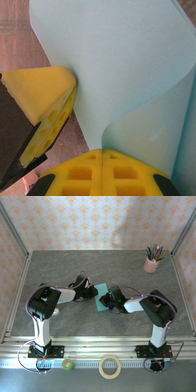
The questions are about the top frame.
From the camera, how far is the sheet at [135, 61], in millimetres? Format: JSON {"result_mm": 69}
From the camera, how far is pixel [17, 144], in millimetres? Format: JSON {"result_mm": 83}
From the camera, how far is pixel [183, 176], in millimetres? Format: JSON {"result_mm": 62}
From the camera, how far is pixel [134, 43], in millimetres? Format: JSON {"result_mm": 67}
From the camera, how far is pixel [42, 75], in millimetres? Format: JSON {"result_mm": 96}
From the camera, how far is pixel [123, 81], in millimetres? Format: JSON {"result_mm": 78}
